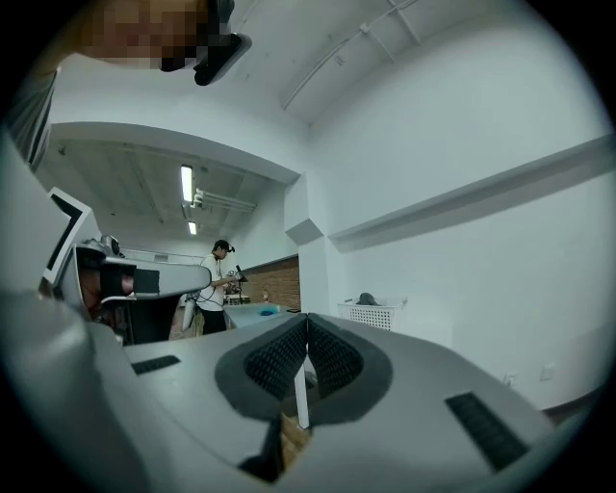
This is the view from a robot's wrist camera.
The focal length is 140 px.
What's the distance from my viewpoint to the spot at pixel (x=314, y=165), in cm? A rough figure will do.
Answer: Looks like 141 centimeters.
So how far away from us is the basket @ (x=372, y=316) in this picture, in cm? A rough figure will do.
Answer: Roughly 54 centimeters.
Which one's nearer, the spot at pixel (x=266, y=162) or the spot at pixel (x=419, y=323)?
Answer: The spot at pixel (x=419, y=323) is closer to the camera.
